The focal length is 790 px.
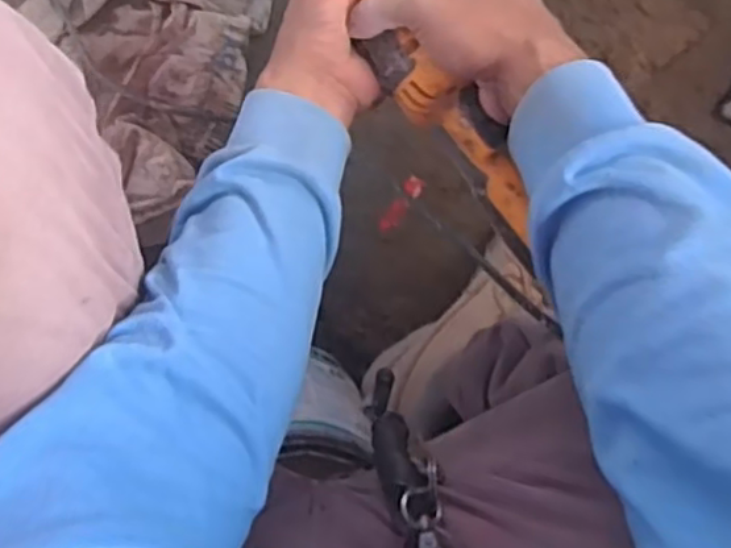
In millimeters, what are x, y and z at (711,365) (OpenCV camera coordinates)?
(115, 28, 313)

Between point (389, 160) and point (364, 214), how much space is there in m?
0.060

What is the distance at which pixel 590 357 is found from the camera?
35.0 cm

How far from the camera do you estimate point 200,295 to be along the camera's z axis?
1.208 feet

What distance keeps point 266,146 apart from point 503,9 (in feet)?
0.468

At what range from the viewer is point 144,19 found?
684mm

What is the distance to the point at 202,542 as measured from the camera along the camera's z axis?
31.3cm

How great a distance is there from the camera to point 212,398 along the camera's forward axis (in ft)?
1.144

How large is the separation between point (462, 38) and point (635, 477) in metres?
0.220

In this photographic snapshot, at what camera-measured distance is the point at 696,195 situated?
35.1 centimetres

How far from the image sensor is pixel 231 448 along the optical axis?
352 millimetres

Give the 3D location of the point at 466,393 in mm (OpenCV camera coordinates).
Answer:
(63, 79, 601)

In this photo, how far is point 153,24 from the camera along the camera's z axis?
26.80 inches

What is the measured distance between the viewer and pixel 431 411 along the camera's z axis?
0.629m

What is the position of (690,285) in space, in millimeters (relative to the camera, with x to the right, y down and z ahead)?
(115, 1, 327)
